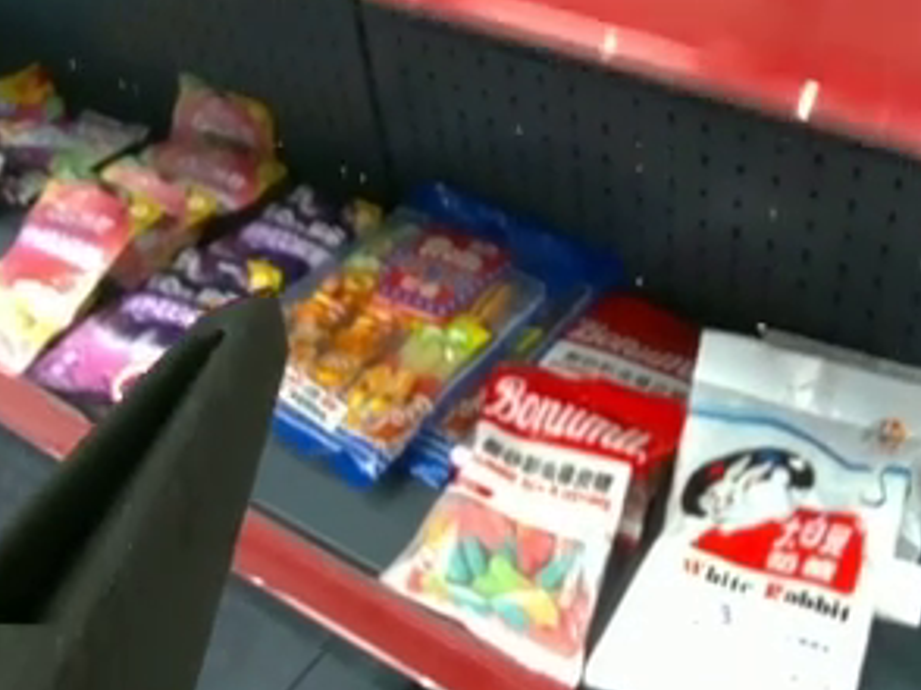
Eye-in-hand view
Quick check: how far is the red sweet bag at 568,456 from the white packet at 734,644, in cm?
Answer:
14.3 centimetres.
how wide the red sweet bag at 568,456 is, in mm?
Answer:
103 millimetres.
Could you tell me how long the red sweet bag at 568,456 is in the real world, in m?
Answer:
0.166 metres.
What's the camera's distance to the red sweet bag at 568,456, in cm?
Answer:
60.0 centimetres.
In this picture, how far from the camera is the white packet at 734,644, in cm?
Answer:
53.7 centimetres.
